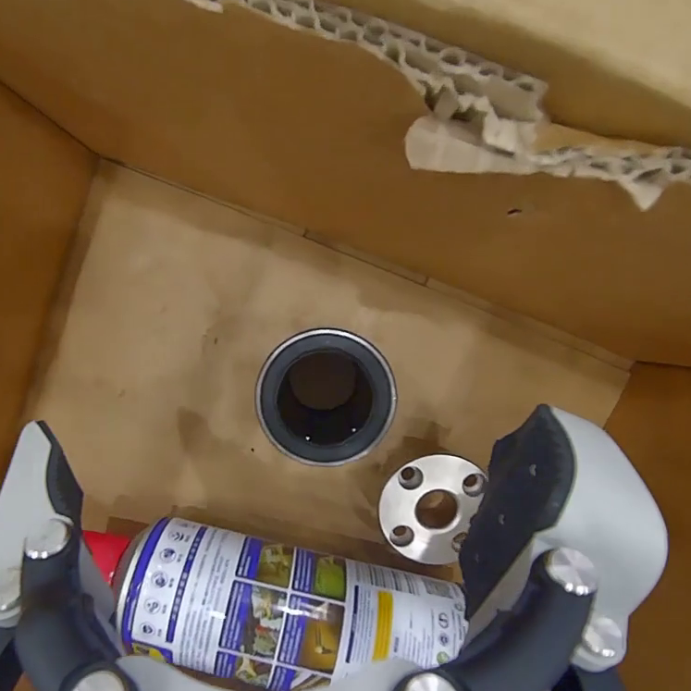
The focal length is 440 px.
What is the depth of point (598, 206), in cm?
8.6
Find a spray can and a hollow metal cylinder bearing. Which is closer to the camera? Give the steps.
Spray can: at (211, 600), depth ~ 18.8 cm
Hollow metal cylinder bearing: at (429, 501), depth ~ 21.4 cm
Comparison: 18.8 < 21.4
Closer to the camera: spray can
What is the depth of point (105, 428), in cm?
24.4
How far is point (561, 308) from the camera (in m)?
0.18
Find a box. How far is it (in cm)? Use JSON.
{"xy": [6, 179], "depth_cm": 16.7}
